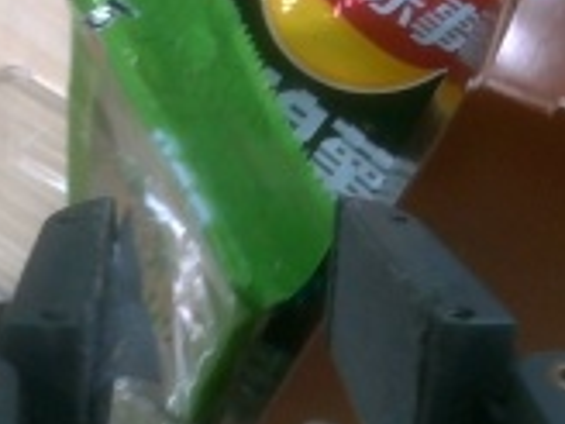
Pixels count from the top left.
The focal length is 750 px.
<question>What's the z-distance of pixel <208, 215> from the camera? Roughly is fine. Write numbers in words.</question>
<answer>One hundred forty-seven millimetres.</answer>
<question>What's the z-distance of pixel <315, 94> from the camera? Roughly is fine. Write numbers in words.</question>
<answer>One hundred ninety-six millimetres.</answer>
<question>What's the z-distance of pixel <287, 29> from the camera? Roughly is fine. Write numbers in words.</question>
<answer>One hundred ninety-three millimetres.</answer>
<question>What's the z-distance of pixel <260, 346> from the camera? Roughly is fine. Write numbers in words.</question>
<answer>One hundred fifty-nine millimetres.</answer>
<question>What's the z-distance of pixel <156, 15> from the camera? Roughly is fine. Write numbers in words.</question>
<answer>One hundred seventy-three millimetres.</answer>
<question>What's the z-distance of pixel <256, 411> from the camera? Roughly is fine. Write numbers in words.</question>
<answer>One hundred seventy-one millimetres.</answer>
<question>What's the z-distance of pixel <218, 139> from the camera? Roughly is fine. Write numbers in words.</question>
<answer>One hundred fifty-one millimetres.</answer>
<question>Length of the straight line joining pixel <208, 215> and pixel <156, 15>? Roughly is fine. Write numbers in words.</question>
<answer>Fifty-five millimetres.</answer>
